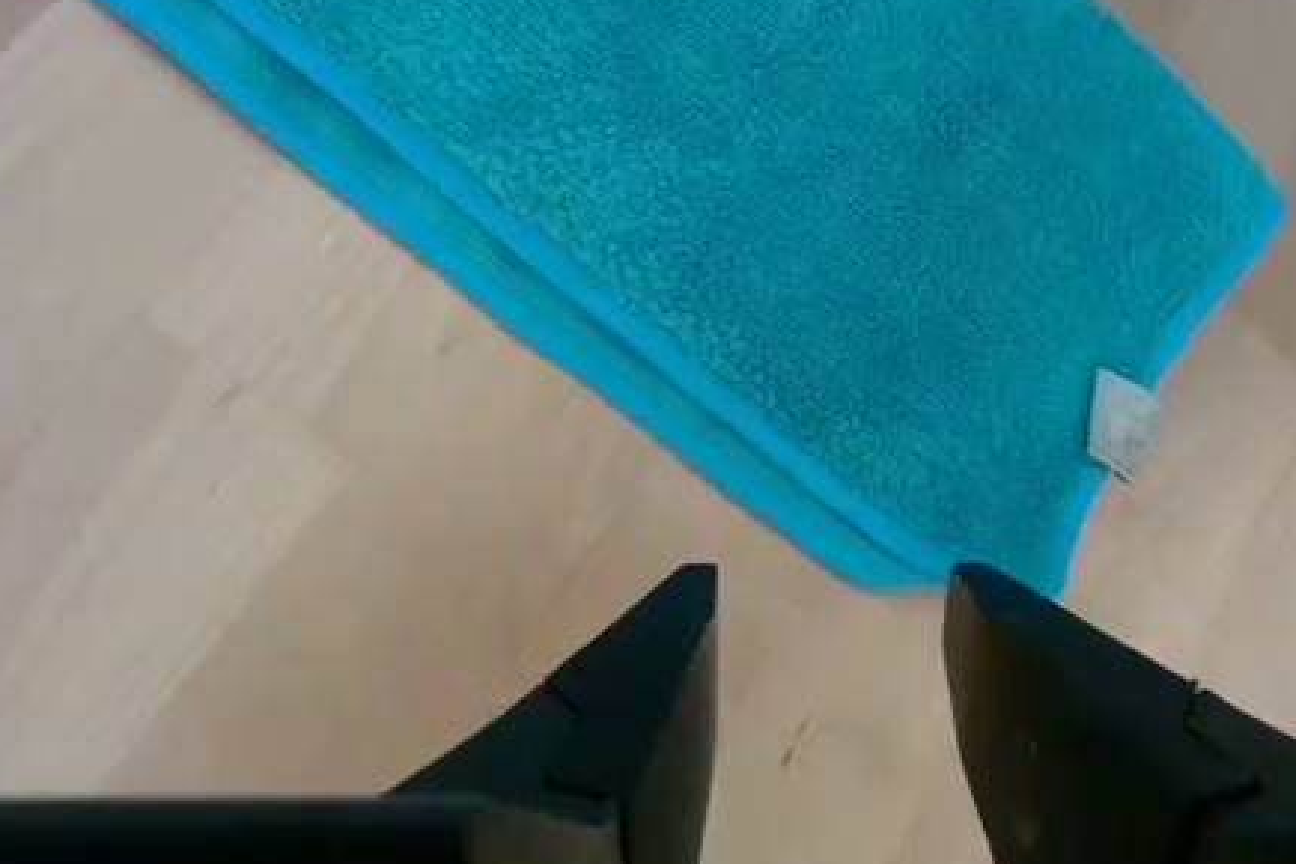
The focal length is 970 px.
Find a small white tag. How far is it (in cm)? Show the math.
Pixel: (1124, 424)
Endpoints: (1110, 473), (1129, 380)
Size in pixels = √((1129 − 1110)² + (473 − 380)²) = 95 px
Real size ≈ 2.4 cm
Distance from the camera = focal length × real size / size in pixels = 970 × 2.4 / 95 = 24.5 cm
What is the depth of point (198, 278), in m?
0.179
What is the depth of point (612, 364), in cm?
20.2
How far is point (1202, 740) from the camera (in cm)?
6.7
